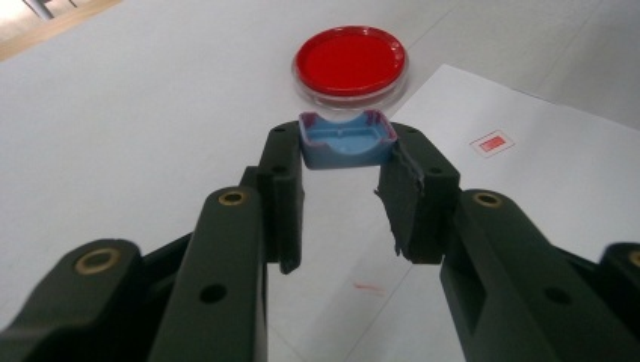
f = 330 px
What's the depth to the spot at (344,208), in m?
0.172 m.

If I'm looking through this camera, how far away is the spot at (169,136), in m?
It's about 0.218 m away.

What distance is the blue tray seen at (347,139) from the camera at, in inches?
Depth: 3.3 in.

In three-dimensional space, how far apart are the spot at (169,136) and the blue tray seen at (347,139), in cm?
~17.3 cm

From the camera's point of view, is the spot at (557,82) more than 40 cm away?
No.

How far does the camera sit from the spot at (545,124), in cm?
Roughly 19.2 cm.

